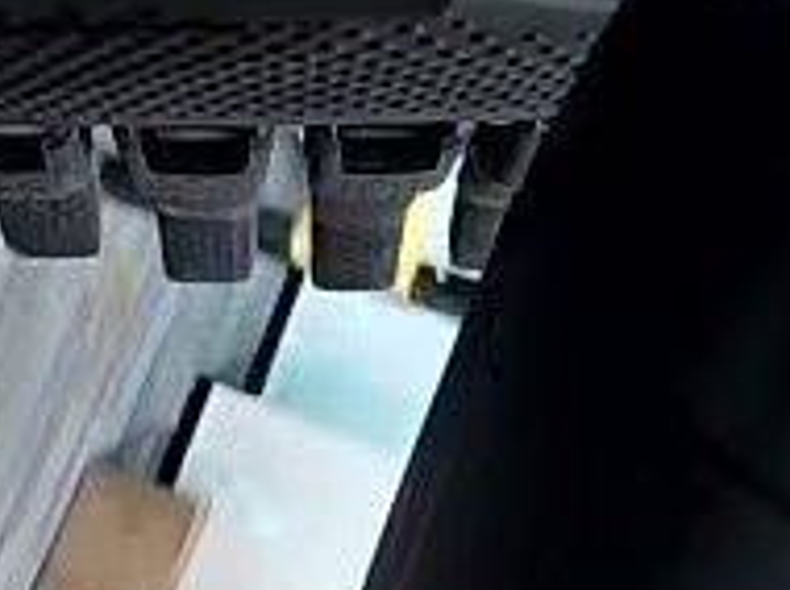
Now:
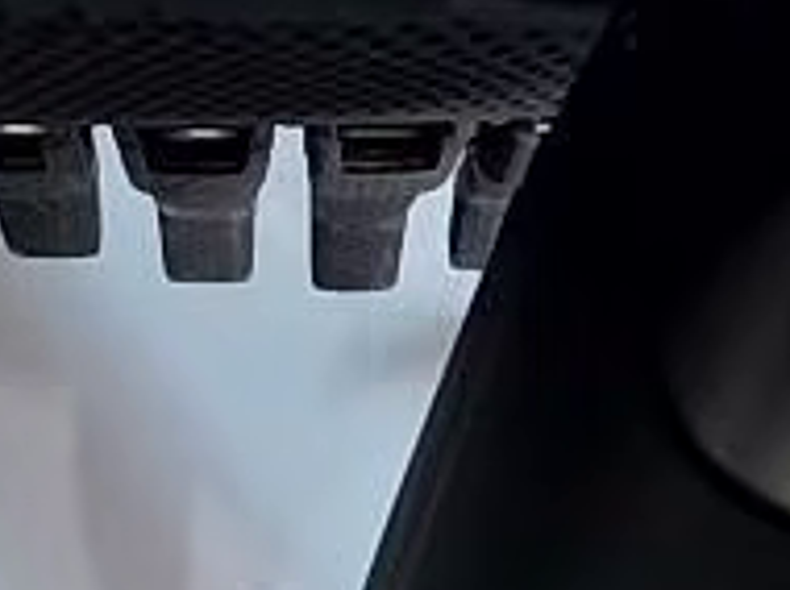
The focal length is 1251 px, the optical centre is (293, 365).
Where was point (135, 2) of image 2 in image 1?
on the gripper
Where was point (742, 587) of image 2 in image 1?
on the gripper
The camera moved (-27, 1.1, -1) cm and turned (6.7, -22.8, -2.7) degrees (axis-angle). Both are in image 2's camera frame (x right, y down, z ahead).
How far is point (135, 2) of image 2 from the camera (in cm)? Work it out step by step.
In image 1: it moves with the camera, so can't triangulate
Depth by eye ≈ 6.8 cm
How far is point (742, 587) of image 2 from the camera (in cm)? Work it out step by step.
In image 1: it moves with the camera, so can't triangulate
Depth by eye ≈ 5.7 cm
